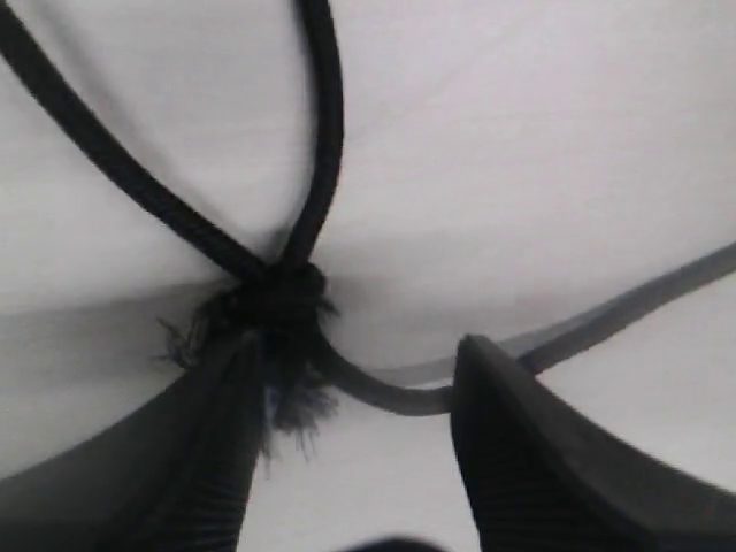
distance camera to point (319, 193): 14.8 cm
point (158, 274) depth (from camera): 15.1 cm
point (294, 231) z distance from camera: 15.1 cm
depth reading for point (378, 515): 18.8 cm
